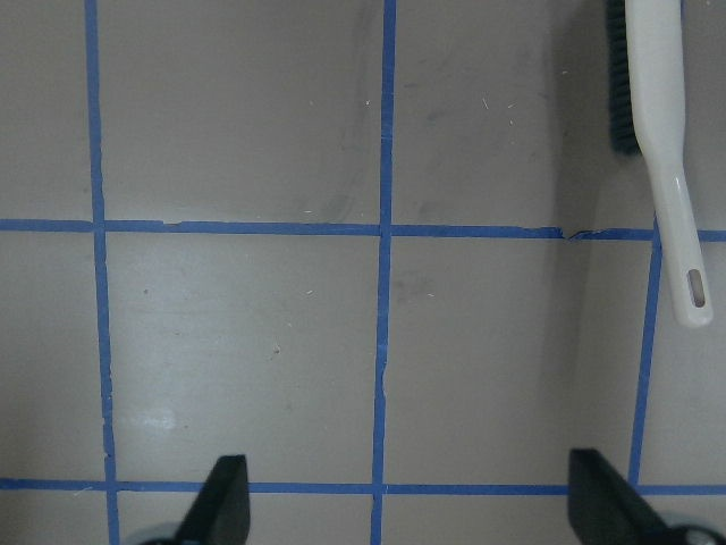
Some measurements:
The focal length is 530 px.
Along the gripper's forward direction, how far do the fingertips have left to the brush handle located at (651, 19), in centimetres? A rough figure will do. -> 25
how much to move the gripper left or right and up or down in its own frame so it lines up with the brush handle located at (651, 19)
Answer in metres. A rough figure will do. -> 0.19 to the right; 0.22 up
